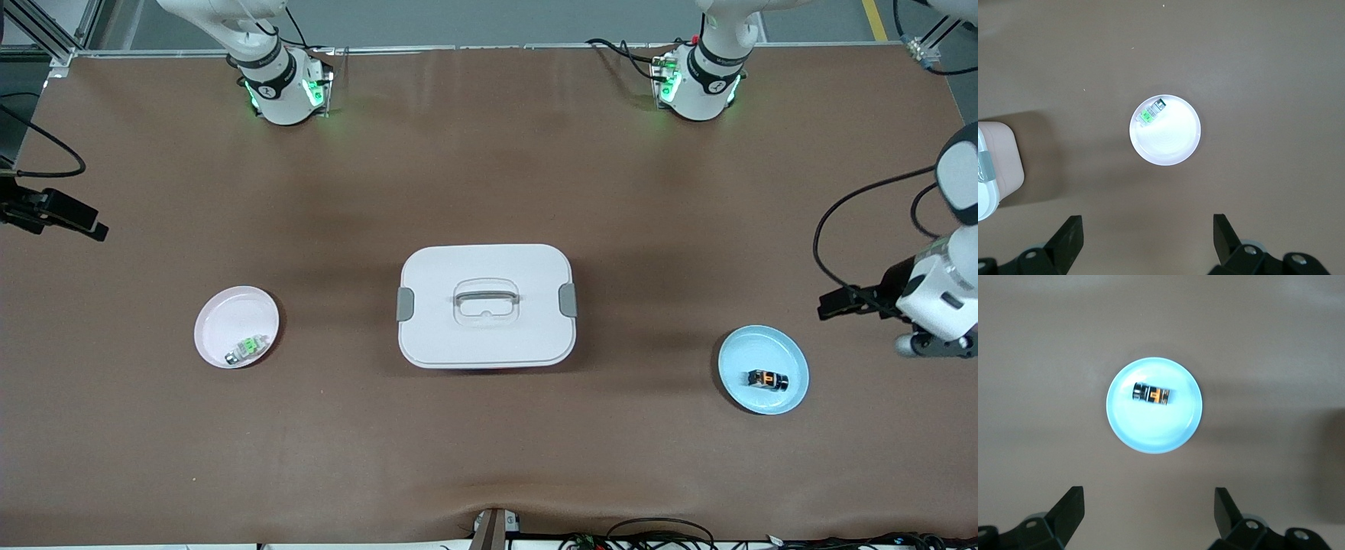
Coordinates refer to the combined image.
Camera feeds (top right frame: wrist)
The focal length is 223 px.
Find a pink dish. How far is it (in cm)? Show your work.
Position in the image: (1173, 146)
Edge pixels: (1129, 130), (1200, 130)
Size in the image = 1200 - 1129 = 71 px
Actual size ≈ 18.5 cm
Depth = focal length × actual size / size in the image = 223 × 18.5 / 71 = 58.1 cm
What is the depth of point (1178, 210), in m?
0.62
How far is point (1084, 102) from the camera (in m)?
0.59
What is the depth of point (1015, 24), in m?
0.57
